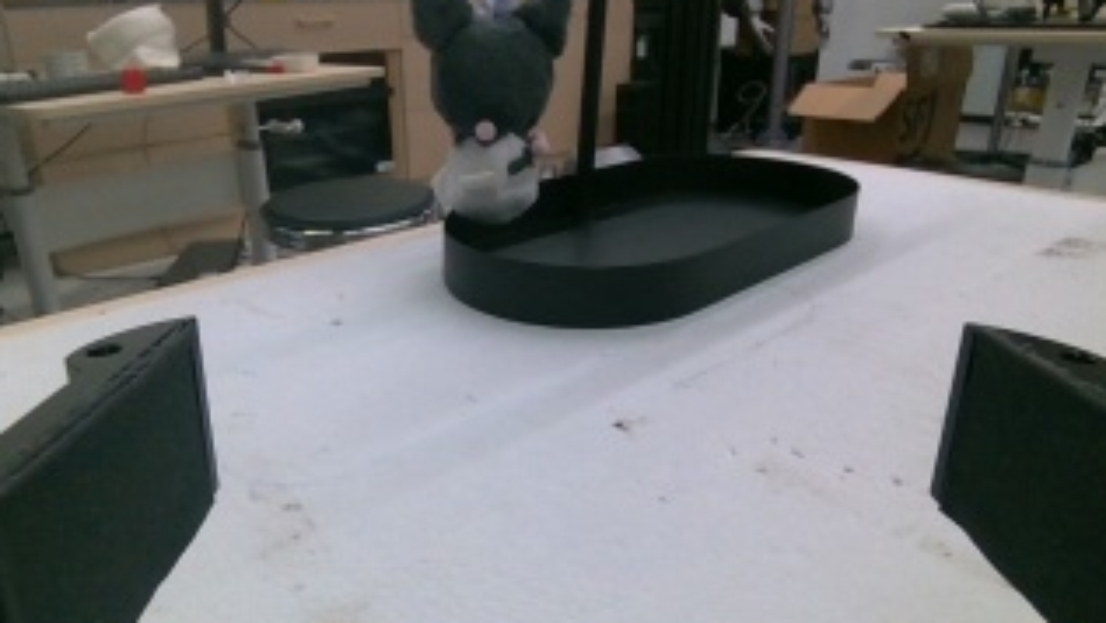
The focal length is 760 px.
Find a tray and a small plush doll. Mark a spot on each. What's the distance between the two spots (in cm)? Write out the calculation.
Tray: pixel (652, 232), depth ~ 47.8 cm
Small plush doll: pixel (495, 50), depth ~ 36.4 cm
Offset in the image plane ~ 12.5 cm
Depth offset = 47.8 - 36.4 = 11.4 cm
Distance = sqrt(offset in the image plane**2 + depth offset**2) = sqrt(12.5**2 + 11.4**2) = 16.9 cm
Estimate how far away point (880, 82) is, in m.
2.252
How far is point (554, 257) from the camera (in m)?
0.433
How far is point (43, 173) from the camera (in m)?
2.108
